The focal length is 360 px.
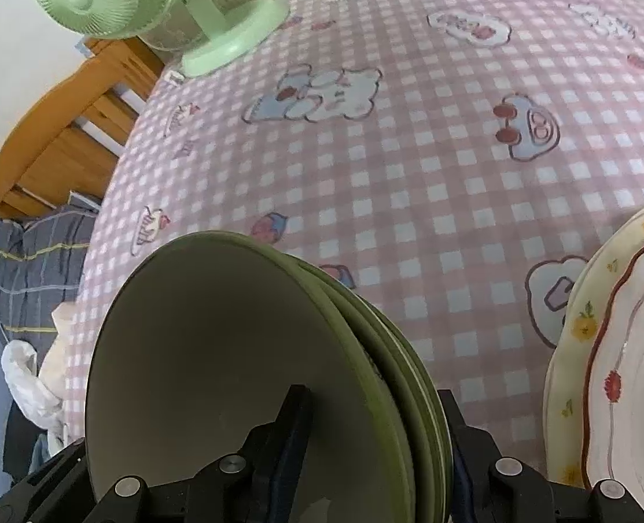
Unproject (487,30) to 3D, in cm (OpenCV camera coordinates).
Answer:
(14.4, -22.7, 26.0)

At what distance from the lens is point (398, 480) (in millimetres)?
56

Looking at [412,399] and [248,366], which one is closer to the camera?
[412,399]

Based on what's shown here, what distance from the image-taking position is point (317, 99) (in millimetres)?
295

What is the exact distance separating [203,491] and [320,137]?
255mm

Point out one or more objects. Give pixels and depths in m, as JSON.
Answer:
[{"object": "yellow-rimmed plate", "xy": [580, 316], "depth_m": 0.116}]

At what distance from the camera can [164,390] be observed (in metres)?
0.124

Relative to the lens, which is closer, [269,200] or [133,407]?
[133,407]

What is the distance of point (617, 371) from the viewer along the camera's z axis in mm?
95

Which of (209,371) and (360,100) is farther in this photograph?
(360,100)

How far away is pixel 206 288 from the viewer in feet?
0.365

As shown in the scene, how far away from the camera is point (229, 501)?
63 mm

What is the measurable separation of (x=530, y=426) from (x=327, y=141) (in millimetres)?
237

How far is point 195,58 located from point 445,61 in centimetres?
33.9

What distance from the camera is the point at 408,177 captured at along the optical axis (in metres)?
0.225

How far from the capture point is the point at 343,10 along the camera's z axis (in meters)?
0.361

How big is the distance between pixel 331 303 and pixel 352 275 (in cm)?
13.7

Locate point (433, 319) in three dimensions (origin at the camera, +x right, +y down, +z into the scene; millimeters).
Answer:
(60, 31, 183)
